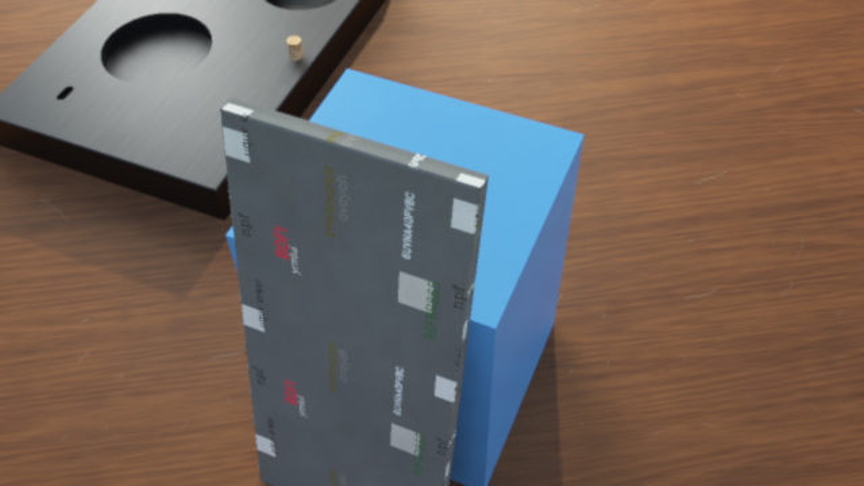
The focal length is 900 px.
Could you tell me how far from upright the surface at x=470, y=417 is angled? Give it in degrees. 0
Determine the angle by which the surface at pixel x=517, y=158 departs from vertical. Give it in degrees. 90
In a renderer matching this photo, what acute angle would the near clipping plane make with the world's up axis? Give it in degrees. 52
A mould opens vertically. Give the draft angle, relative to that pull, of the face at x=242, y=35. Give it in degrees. 90
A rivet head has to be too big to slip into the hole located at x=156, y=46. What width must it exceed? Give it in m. 0.05
